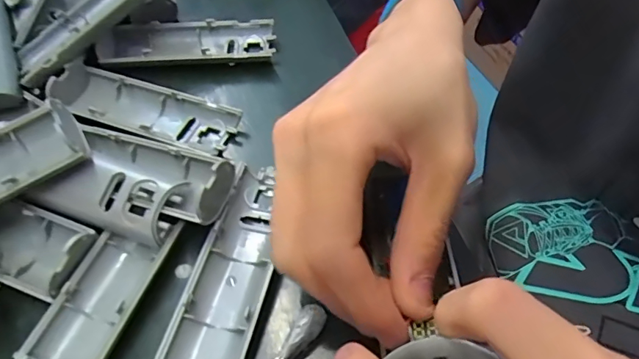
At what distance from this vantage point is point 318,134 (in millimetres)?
148

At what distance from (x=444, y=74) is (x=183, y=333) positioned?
152 mm

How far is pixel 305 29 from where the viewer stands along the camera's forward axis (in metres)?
0.34

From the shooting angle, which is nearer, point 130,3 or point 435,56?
point 435,56

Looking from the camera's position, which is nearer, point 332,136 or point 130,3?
point 332,136

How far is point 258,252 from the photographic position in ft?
0.72

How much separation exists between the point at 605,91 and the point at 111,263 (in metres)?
0.27

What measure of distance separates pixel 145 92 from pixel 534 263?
0.28 m

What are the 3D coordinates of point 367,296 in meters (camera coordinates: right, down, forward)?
(0.016, 0.037, 0.146)

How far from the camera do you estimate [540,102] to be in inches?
11.65

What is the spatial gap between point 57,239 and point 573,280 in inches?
12.16

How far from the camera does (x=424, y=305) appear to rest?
16.1 centimetres

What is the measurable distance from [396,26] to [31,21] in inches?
8.61

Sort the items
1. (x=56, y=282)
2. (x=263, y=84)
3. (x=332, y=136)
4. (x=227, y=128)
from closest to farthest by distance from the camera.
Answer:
1. (x=332, y=136)
2. (x=56, y=282)
3. (x=227, y=128)
4. (x=263, y=84)

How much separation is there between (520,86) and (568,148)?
55mm

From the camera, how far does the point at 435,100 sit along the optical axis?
16.7 centimetres

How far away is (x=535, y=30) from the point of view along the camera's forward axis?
0.28 m

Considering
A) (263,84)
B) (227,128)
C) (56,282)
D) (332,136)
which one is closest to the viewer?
(332,136)

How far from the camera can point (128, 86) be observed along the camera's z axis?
279 mm

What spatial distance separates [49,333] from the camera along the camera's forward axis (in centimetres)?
20.1

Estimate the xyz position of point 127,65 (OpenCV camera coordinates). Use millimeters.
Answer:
(-118, -70, 291)

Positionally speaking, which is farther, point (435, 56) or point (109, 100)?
point (109, 100)

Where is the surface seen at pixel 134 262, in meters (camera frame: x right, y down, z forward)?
(-0.086, 0.039, 0.222)
